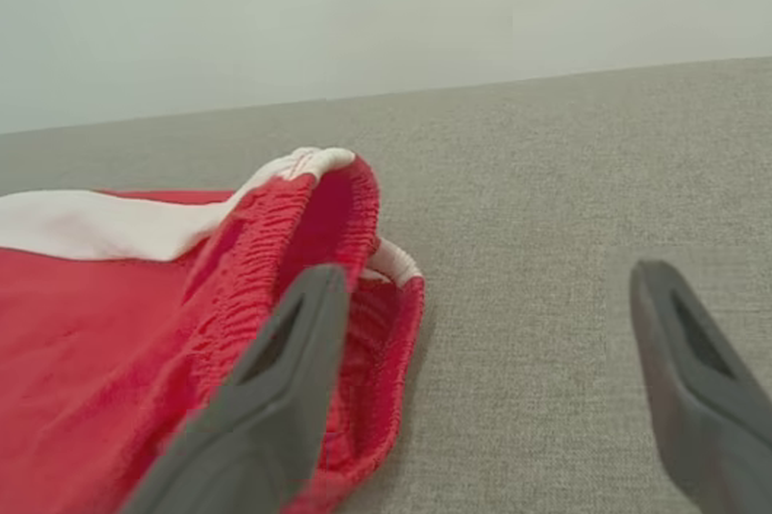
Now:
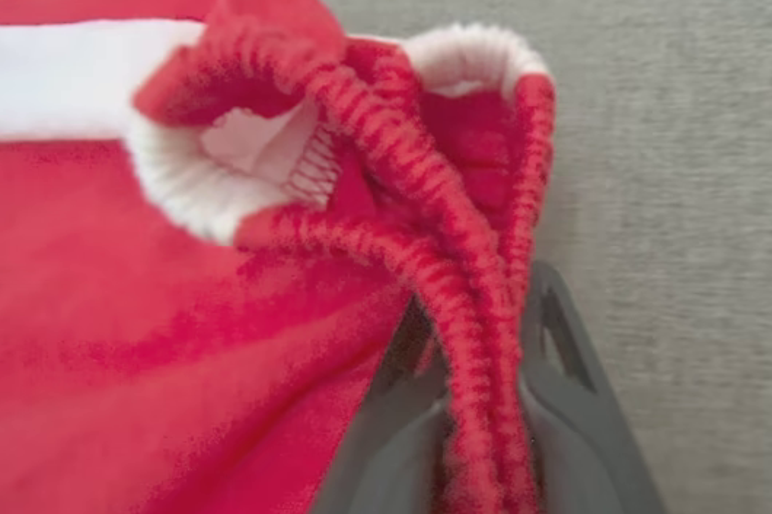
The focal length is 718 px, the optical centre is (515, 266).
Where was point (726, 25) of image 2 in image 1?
[647, 217]
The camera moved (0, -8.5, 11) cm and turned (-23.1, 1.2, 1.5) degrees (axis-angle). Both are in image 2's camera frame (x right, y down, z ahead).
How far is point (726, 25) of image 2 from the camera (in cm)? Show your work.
In image 1: (647, 217)
Lens distortion: small
Corrected for the turn = (647, 217) rotated by (23.1, -1.2, -1.5) degrees = (641, -103)
Shift in y = -103 - 25 = -128 px
Pixels from centre = -103 - 266 = -369 px
Depth = (focal length · move down - pixels from centre · move ahead) / shift = (718 · (-8.5) - (-369) · 11) / (-128) = (-6103 - (-4059)) / (-128) = -2044 / (-128) = 16.0 cm
